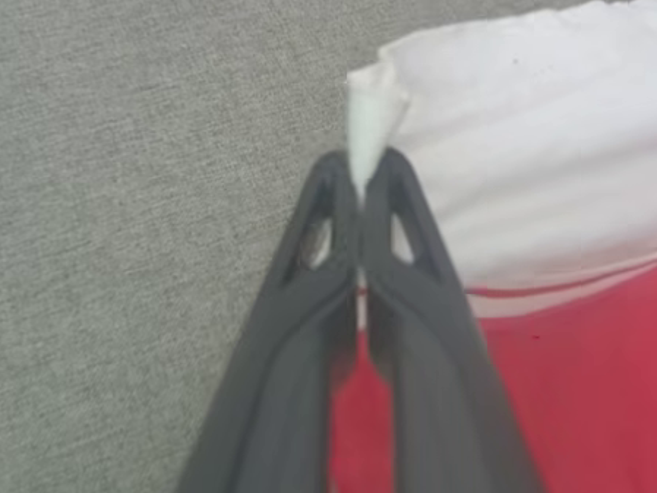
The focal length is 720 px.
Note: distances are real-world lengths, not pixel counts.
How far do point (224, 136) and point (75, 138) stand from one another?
0.044m

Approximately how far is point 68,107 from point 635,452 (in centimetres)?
18.7

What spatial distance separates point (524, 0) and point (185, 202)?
0.471ft

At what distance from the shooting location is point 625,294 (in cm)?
20.2

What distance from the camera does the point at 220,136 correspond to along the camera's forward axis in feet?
0.719

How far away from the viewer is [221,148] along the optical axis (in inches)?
8.59

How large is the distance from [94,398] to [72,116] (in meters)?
0.086

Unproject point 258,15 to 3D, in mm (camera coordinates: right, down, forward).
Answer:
(-25, -80, 242)

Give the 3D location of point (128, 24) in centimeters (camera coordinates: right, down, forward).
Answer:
(-6.7, -7.5, 23.8)

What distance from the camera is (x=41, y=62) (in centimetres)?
23.0

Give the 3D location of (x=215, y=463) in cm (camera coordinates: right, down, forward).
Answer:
(-0.9, 1.8, 6.6)

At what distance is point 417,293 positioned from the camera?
0.259ft

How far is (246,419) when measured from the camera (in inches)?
2.73

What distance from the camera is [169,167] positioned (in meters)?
0.214

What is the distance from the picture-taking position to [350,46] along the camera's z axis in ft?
0.778

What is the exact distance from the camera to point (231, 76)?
230 millimetres
